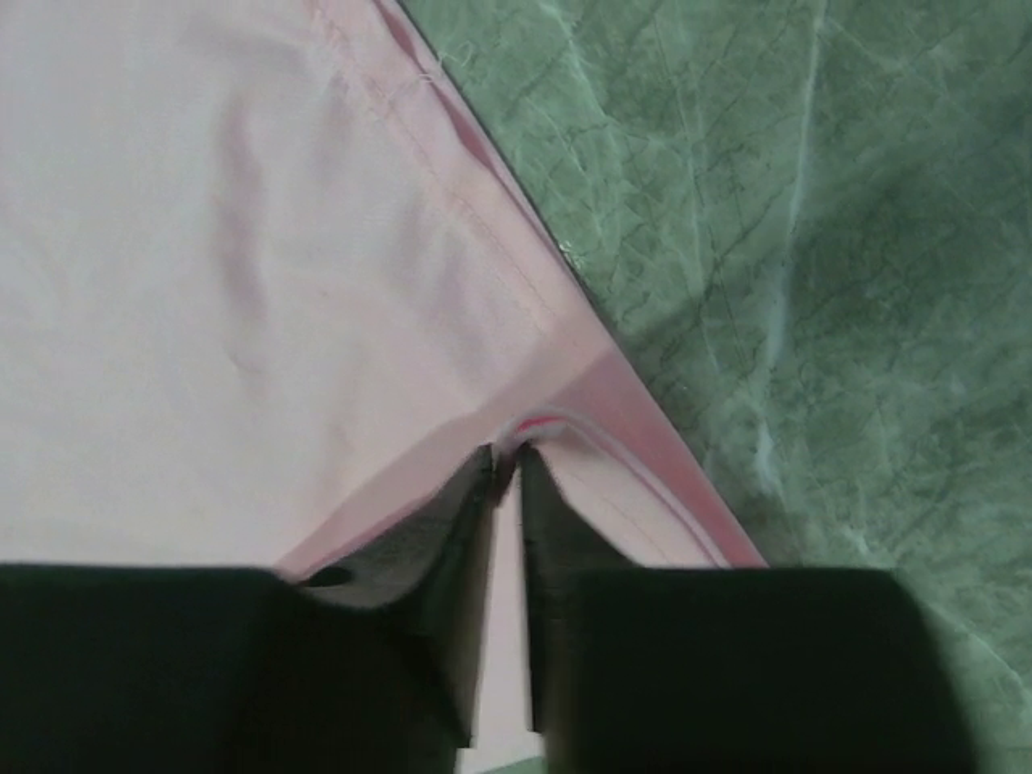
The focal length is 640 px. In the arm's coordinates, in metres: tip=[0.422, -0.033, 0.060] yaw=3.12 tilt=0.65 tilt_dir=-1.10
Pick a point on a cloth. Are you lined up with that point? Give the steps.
Cloth: pixel (284, 286)
Where the gripper would land if lowered vertically: (567, 397)
Gap right in the picture ≈ -0.099 m
Gap up in the picture ≈ 0.029 m
Picture right, in the arm's axes = (cos(yaw), sin(yaw)) = (cos(3.12), sin(3.12)) = (-1.000, 0.022)
Picture up, in the arm's axes = (-sin(yaw), cos(yaw)) = (-0.022, -1.000)
Move = gap right · picture right + gap up · picture up = -0.099 · (-1.000, 0.022) + 0.029 · (-0.022, -1.000) = (0.098, -0.031) m
Goal = tip + move = (0.422, -0.033) + (0.098, -0.031) = (0.520, -0.064) m
Distance to move = √(0.098² + (-0.031)²) = 0.103 m
Lined up (within 0.02 m)? 0.103 ≥ 0.02, so no
